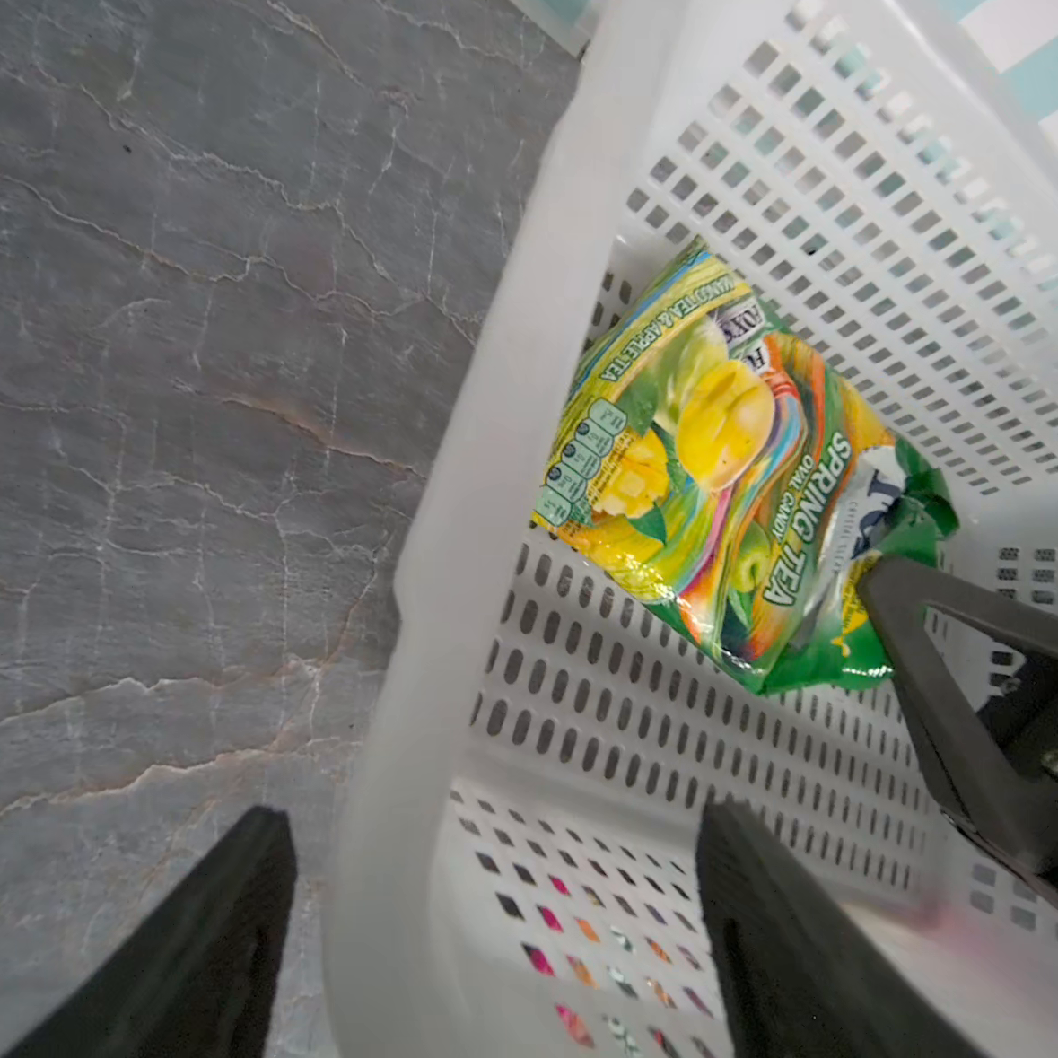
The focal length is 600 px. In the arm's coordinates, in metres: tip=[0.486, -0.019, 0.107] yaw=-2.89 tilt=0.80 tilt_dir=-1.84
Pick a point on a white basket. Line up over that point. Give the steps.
White basket: at (792, 125)
Spot straight below the gripper: (345, 748)
Offset right in the image ~ 0.116 m
Offset up in the image ~ 0.179 m
Image right, in the arm's axes = (cos(yaw), sin(yaw)) = (cos(-2.89), sin(-2.89)) = (-0.969, -0.249)
Image up, in the arm's axes = (-sin(yaw), cos(yaw)) = (0.249, -0.969)
Move = offset right * image right + offset up * image up = 0.116 * (-0.969, -0.249) + 0.179 * (0.249, -0.969) = (-0.068, -0.202) m
Goal = tip + move = (0.486, -0.019) + (-0.068, -0.202) = (0.418, -0.221) m
Distance to move = sqrt((-0.068)**2 + (-0.202)**2) = 0.213 m
Already lined up (within 0.02 m)? 0.213 >= 0.02, so no
